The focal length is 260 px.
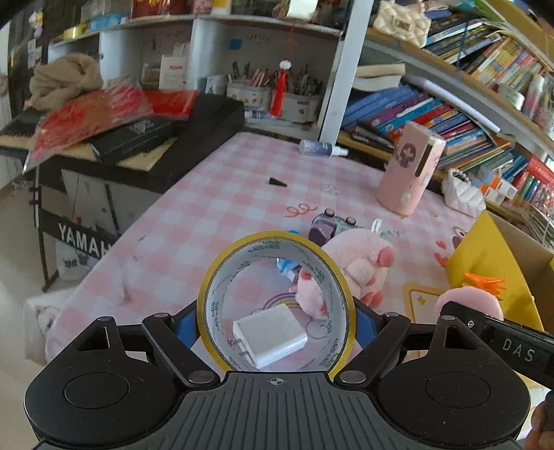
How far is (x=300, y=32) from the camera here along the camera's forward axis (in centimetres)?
60.9

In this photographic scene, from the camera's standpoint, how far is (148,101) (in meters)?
0.50

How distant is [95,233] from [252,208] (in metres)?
0.72

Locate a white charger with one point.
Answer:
[270, 334]

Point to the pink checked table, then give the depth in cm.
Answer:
(208,207), 35.5 cm

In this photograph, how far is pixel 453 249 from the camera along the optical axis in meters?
0.41

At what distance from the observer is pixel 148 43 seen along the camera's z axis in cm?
71.8

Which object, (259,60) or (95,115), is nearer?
(95,115)

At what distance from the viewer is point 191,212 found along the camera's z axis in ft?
1.12

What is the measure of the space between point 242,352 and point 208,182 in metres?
0.29

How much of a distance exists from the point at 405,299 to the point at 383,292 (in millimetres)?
34

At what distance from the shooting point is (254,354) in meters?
0.19

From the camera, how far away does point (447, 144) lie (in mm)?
578

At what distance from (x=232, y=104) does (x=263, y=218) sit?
38.4 cm

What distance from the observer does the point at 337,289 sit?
0.12 meters

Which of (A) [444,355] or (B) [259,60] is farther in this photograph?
(B) [259,60]

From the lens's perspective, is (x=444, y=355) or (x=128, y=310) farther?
(x=128, y=310)

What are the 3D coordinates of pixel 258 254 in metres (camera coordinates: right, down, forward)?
(-0.010, 0.008, 0.134)

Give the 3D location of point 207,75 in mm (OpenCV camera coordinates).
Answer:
(-223, -514, 674)
